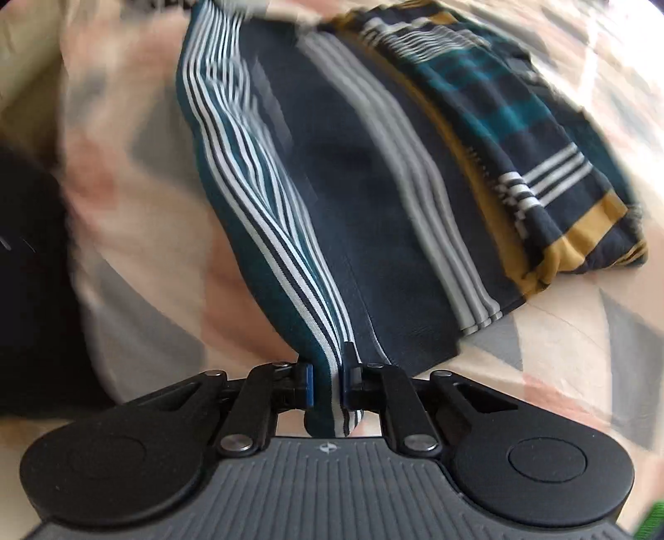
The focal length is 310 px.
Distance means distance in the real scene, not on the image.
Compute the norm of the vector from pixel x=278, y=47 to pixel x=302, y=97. 11.7cm
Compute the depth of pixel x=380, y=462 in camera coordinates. 5.2cm
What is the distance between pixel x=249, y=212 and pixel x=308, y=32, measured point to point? 34.4cm
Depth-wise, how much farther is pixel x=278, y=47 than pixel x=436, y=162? 4.6cm
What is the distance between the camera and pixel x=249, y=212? 12.4cm
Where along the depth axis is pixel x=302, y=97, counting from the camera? 25.3cm
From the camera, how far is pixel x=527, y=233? 21.9cm
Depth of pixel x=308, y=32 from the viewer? 30.3cm
